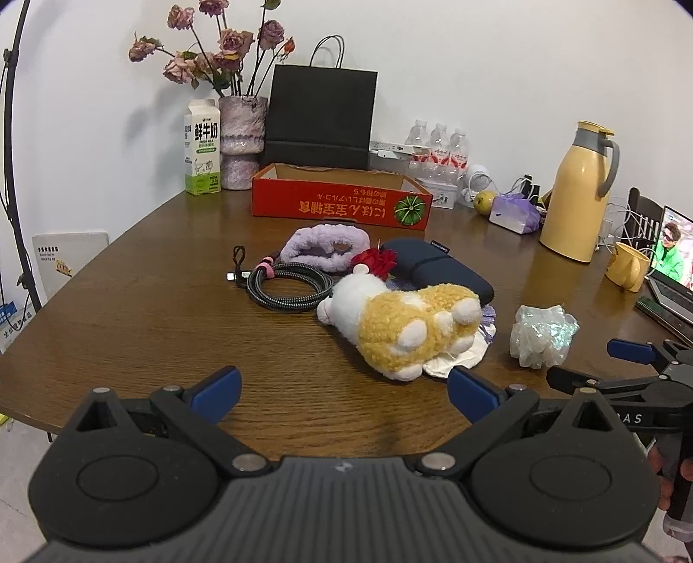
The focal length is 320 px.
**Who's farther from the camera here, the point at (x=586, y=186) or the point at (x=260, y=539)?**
the point at (x=586, y=186)

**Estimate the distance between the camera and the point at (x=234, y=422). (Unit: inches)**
~7.3 inches

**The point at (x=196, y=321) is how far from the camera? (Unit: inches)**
~10.8 inches

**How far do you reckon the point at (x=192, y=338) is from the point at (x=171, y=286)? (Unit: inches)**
~4.1 inches

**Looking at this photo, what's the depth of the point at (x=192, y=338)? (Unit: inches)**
~9.9 inches

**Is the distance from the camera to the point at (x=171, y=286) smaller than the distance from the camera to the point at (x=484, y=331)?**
no

